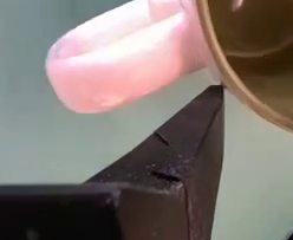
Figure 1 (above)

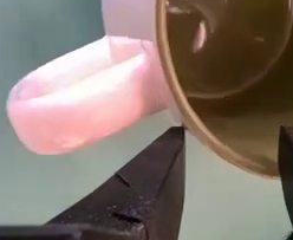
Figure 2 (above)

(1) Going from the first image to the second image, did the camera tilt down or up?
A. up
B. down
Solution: A
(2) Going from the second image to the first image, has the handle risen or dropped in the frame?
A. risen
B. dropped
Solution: A
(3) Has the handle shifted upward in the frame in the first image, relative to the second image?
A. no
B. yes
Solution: B
